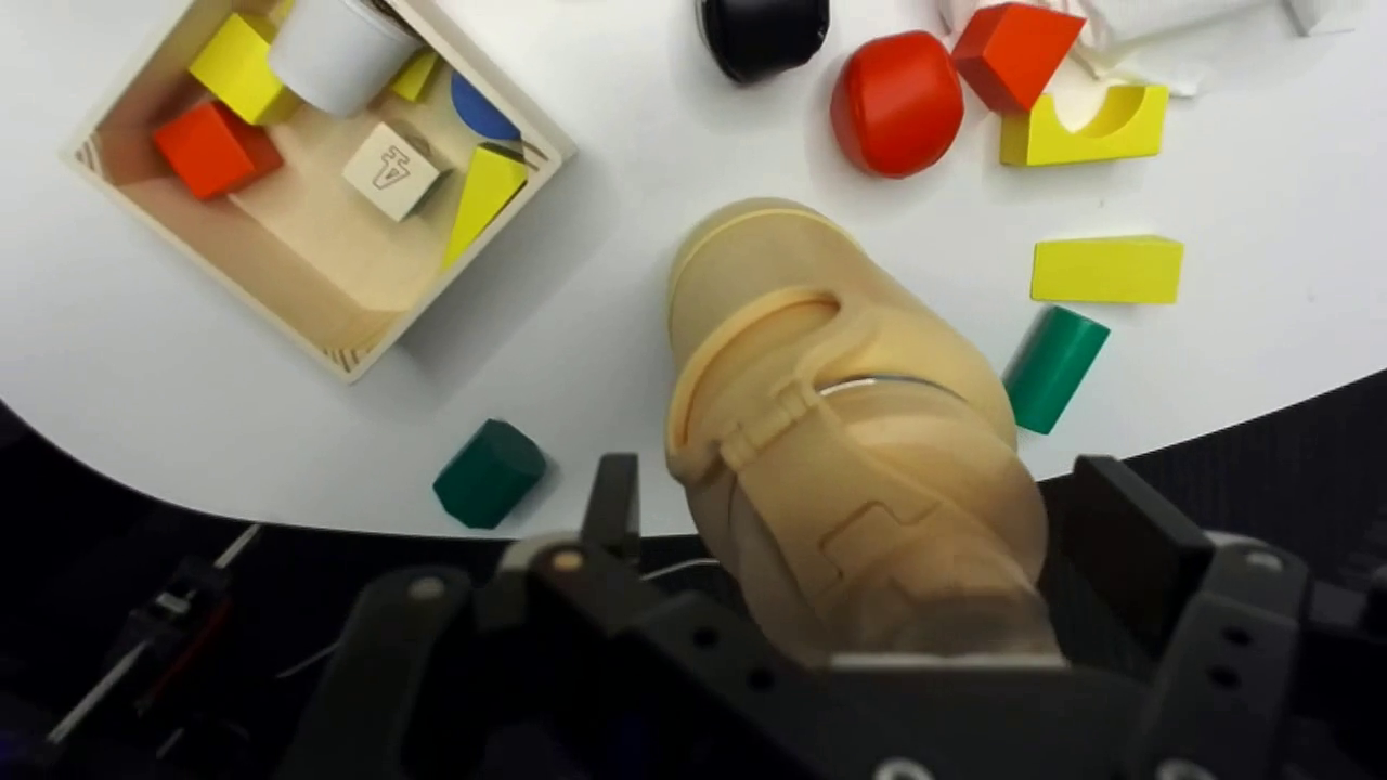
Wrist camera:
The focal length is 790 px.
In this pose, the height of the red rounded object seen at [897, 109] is 2 inches.
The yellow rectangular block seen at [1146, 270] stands 1 inch high.
